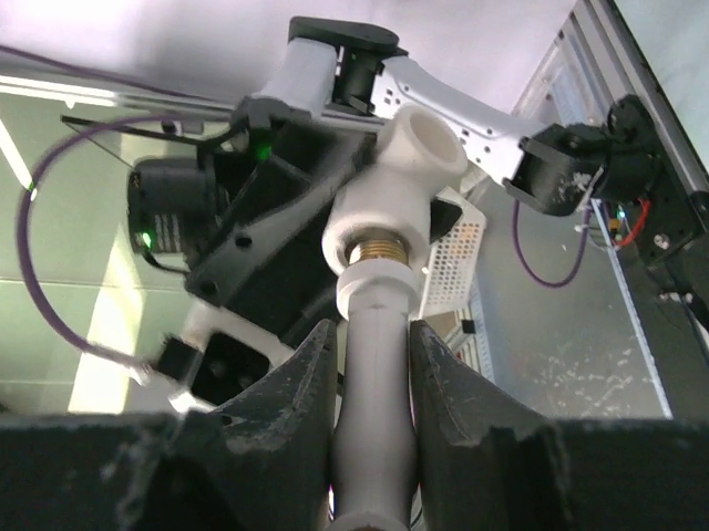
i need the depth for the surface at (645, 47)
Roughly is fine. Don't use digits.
fifty-two centimetres
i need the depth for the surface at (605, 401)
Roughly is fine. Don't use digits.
fifty-three centimetres
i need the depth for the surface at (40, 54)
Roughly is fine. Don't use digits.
seventy-three centimetres
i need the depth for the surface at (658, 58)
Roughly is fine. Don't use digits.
fifty centimetres
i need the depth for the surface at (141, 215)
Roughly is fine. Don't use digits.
twenty-nine centimetres
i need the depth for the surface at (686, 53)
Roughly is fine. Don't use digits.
forty-six centimetres
